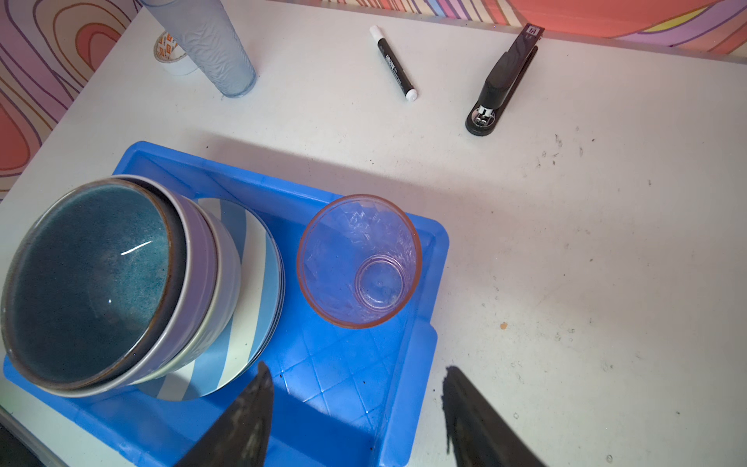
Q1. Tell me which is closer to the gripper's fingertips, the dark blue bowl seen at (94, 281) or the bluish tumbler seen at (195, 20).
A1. The dark blue bowl.

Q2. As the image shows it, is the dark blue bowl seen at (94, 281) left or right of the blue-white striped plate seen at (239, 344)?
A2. Left.

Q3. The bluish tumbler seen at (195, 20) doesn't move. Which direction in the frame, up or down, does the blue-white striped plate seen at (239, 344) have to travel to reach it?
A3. Up.

